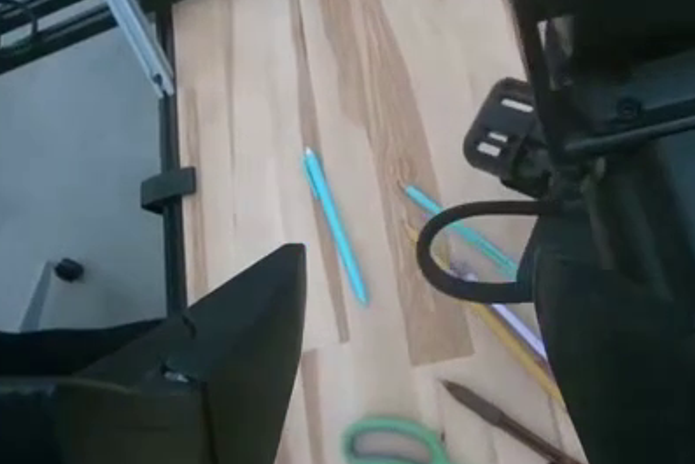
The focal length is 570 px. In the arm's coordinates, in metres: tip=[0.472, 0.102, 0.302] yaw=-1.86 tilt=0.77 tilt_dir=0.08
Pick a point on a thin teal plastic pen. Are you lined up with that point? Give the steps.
Thin teal plastic pen: at (314, 170)
Going straight down, the gripper lands at: (532, 341)
Offset right in the image ~ -0.165 m
Offset up in the image ~ 0.141 m
Image right, in the arm's axes = (cos(yaw), sin(yaw)) = (cos(-1.86), sin(-1.86)) = (-0.285, -0.958)
Image up, in the arm's axes = (-sin(yaw), cos(yaw)) = (0.958, -0.285)
Move = offset right * image right + offset up * image up = -0.165 * (-0.285, -0.958) + 0.141 * (0.958, -0.285) = (0.182, 0.118) m
New position = tip + move = (0.472, 0.102) + (0.182, 0.118) = (0.654, 0.220) m
Length of the move = sqrt(0.182**2 + 0.118**2) = 0.217 m
Lined up (within 0.02 m)? 0.217 >= 0.02, so no
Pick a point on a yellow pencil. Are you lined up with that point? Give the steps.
Yellow pencil: at (531, 363)
Going straight down, the gripper lands at: (532, 341)
Offset right in the image ~ -0.002 m
Offset up in the image ~ -0.013 m
Image right, in the arm's axes = (cos(yaw), sin(yaw)) = (cos(-1.86), sin(-1.86)) = (-0.285, -0.958)
Image up, in the arm's axes = (-sin(yaw), cos(yaw)) = (0.958, -0.285)
Move = offset right * image right + offset up * image up = -0.002 * (-0.285, -0.958) + (-0.013) * (0.958, -0.285) = (-0.012, 0.006) m
New position = tip + move = (0.472, 0.102) + (-0.012, 0.006) = (0.460, 0.108) m
Length of the move = sqrt((-0.012)**2 + 0.006**2) = 0.013 m
Lined up (within 0.02 m)? 0.013 < 0.02, so yes
